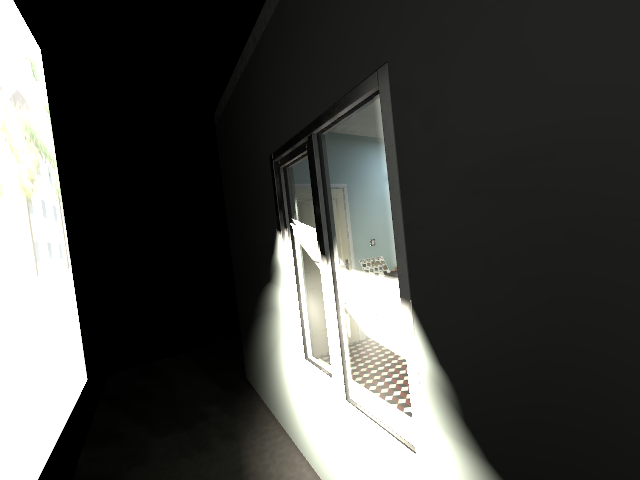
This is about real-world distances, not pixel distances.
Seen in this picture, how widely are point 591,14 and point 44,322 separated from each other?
3.751 meters

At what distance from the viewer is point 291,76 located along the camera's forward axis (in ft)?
4.628

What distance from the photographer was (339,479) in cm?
145.5

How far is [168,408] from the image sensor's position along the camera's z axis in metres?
2.558

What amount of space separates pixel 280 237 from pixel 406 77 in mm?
1167

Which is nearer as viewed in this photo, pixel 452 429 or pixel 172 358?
pixel 452 429

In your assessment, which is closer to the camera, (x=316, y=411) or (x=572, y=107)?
(x=572, y=107)

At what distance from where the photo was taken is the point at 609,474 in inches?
21.07

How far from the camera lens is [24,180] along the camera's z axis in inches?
96.11

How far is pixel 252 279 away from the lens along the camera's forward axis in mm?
2369

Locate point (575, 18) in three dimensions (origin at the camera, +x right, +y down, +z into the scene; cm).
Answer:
(47.1, -40.9, 50.4)

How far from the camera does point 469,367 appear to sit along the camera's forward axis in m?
0.758

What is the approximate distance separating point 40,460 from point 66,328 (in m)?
1.351

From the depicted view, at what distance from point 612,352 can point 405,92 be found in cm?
79.0

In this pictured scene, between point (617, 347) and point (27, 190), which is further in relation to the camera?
point (27, 190)

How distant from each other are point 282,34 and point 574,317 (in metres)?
1.684

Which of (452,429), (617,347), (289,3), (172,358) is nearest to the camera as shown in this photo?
(617,347)

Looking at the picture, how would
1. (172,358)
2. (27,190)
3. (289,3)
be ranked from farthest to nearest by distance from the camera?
(172,358) > (27,190) > (289,3)

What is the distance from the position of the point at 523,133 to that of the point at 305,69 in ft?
3.409

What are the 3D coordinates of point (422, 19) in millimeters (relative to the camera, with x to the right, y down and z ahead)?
(285, -614, 761)

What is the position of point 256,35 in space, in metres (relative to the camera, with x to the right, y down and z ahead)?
(-0.401, -1.290, 1.725)

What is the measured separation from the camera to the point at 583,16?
495 mm

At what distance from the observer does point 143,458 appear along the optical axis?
6.488 ft
